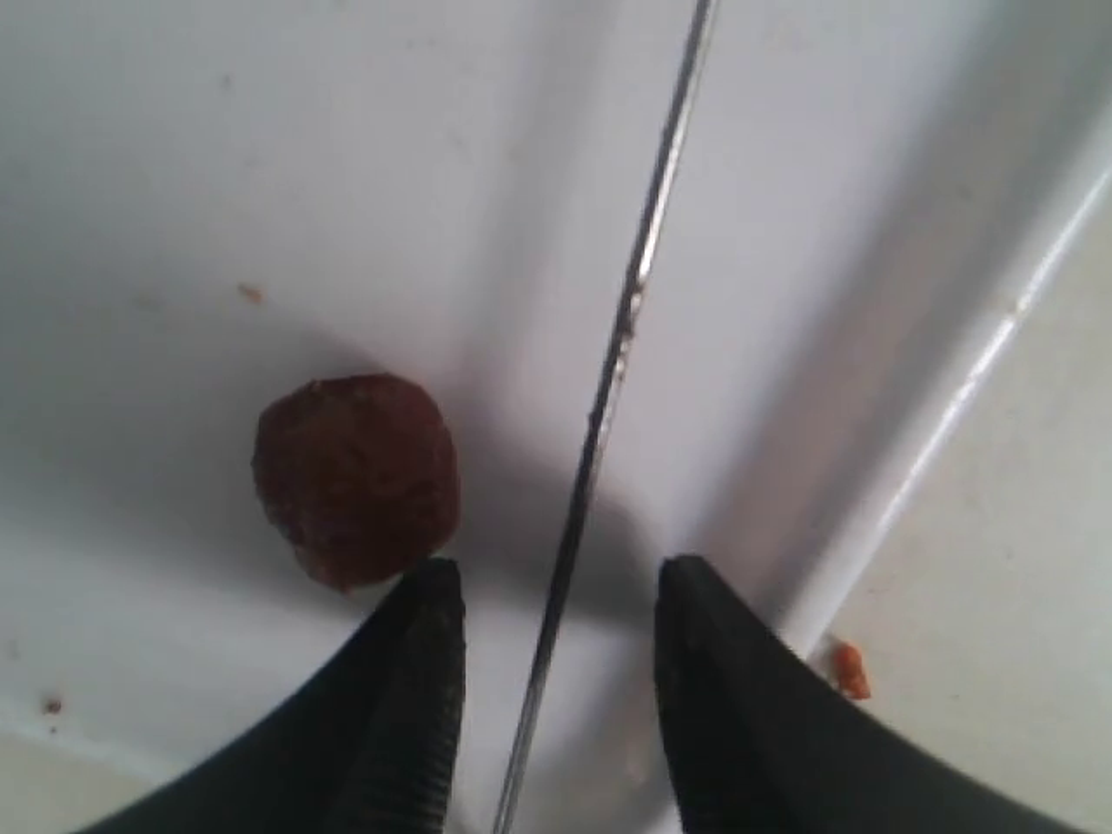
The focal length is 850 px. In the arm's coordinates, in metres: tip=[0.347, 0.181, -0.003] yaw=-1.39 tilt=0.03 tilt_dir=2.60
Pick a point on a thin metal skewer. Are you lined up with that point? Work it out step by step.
Thin metal skewer: pixel (697, 44)
Going straight down, the gripper lands at: (564, 588)
Error right in the picture ≈ 0.014 m
Error up in the picture ≈ 0.075 m
Picture right, in the arm's axes = (cos(yaw), sin(yaw)) = (cos(-1.39), sin(-1.39)) = (0.180, -0.984)
Picture up, in the arm's axes = (-sin(yaw), cos(yaw)) = (0.984, 0.180)
Move = error right × picture right + error up × picture up = 0.014 × (0.180, -0.984) + 0.075 × (0.984, 0.180) = (0.076, 0.000) m
Target = tip + move = (0.347, 0.181) + (0.076, 0.000) = (0.423, 0.181) m
Length of the move = √(0.076² + 0.000²) = 0.076 m
Lined up (within 0.02 m)? 0.076 ≥ 0.02, so no
